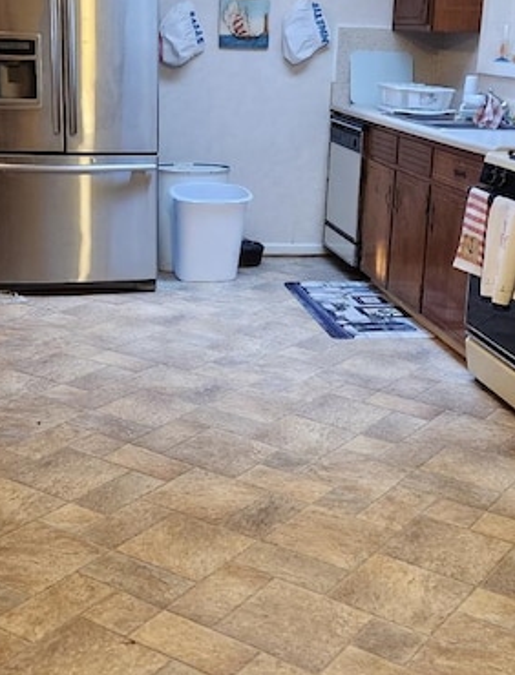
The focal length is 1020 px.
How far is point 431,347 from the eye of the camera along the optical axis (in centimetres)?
454

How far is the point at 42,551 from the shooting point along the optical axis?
272 centimetres

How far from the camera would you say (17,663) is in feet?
7.38

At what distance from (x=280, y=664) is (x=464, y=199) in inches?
97.1

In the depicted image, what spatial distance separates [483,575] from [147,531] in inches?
35.8

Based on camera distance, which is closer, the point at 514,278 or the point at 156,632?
the point at 156,632

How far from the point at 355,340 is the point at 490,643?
233cm

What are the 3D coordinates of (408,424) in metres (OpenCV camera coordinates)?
(0.54, 0.31, 3.67)

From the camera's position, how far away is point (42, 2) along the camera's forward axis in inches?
188

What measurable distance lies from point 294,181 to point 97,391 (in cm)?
256

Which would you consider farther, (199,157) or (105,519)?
(199,157)

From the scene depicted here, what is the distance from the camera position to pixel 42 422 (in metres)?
3.56

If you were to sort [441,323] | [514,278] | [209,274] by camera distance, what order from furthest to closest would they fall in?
[209,274] → [441,323] → [514,278]

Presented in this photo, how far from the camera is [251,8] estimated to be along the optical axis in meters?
5.66

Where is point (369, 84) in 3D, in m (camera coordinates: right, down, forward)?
(0.65, -1.46, 5.89)

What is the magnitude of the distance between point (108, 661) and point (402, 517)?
1050 mm

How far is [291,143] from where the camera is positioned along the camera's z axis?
5956 mm

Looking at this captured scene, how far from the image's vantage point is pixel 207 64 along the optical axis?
5720mm

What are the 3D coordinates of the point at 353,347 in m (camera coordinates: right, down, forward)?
(0.42, 0.04, 4.52)

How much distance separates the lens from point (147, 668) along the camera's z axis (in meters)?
2.25

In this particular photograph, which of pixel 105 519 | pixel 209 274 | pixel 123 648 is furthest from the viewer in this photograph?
pixel 209 274

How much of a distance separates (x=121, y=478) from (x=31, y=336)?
1544mm

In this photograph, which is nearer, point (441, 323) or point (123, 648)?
point (123, 648)
